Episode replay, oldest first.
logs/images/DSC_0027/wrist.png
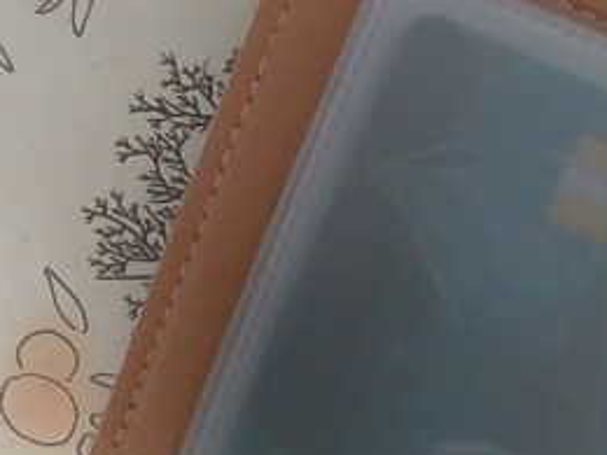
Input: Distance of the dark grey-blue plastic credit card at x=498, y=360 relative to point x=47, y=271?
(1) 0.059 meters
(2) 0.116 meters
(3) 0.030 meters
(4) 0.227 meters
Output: 1
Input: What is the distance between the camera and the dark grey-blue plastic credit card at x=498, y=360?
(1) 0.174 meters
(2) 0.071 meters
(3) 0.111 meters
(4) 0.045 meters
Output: 3
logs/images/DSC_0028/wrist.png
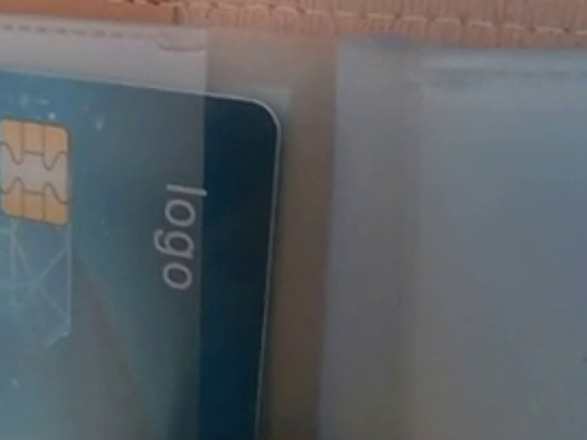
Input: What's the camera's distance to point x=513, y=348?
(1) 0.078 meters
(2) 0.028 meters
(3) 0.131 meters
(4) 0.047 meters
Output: 1
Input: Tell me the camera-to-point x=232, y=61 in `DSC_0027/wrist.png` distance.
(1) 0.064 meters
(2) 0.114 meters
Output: 2
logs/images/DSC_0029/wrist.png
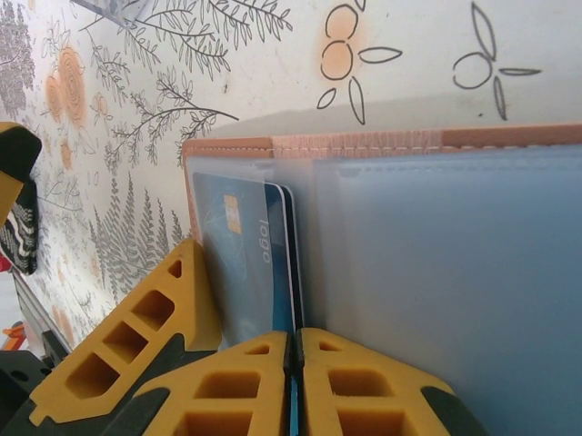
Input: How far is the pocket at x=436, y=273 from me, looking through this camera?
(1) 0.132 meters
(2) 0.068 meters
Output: 2
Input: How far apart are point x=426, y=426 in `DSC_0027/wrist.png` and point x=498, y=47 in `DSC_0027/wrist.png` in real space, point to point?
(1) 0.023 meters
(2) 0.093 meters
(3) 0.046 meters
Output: 3
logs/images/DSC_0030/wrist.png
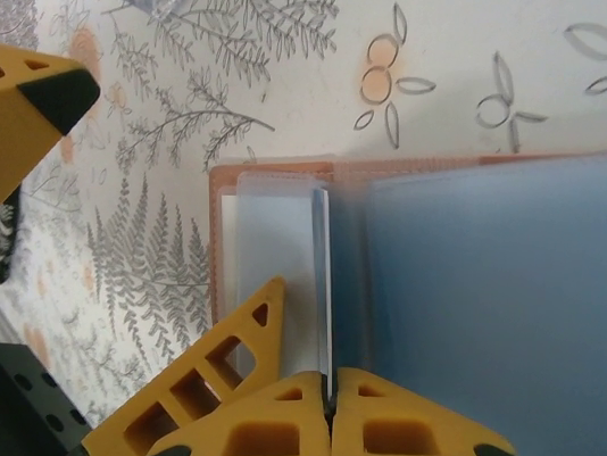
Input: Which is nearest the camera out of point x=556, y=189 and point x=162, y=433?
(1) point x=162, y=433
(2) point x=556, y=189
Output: 2
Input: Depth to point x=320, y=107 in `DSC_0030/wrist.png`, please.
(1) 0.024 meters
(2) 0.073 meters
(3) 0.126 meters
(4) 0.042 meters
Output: 3
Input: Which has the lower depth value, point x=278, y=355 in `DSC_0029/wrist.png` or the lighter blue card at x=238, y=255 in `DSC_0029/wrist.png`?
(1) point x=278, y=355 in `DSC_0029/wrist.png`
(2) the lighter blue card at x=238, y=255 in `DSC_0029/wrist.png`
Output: 1
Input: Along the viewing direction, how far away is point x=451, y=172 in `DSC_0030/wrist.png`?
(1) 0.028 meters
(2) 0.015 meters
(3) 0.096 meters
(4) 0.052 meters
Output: 3
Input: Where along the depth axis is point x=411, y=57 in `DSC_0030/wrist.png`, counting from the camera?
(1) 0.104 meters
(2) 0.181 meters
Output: 1
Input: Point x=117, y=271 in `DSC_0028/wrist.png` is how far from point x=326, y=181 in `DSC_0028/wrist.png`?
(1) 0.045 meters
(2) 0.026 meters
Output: 2
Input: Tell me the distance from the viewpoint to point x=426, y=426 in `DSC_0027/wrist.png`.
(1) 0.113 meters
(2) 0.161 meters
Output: 1
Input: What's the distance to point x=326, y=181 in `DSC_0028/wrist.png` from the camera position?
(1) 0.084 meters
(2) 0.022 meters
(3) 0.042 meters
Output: 1
